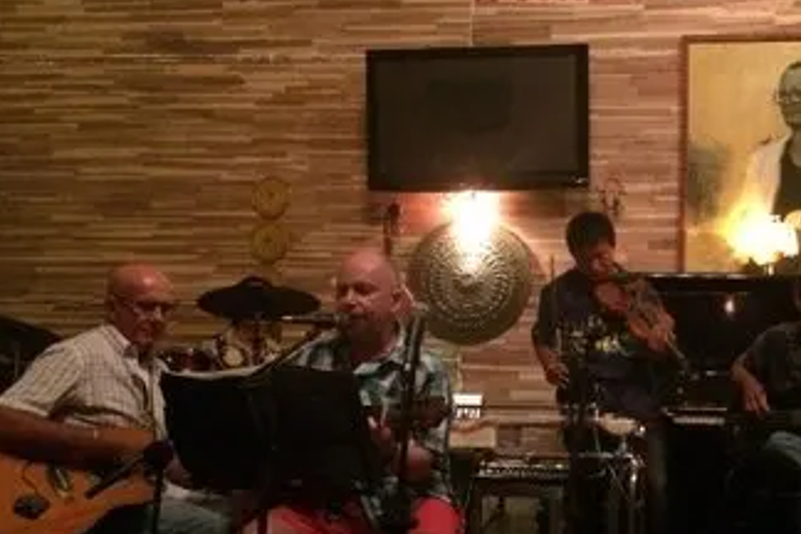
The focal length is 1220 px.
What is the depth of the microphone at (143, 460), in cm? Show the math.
Edges: (89, 496), (170, 444)
Physical span across the line of sight: about 25.6 cm
Span in pixels = sqrt((170 - 89)^2 + (496 - 444)^2) = 96 px
Depth = focal length * physical span / span in pixels = 1220 * 25.6 / 96 = 325.3 cm
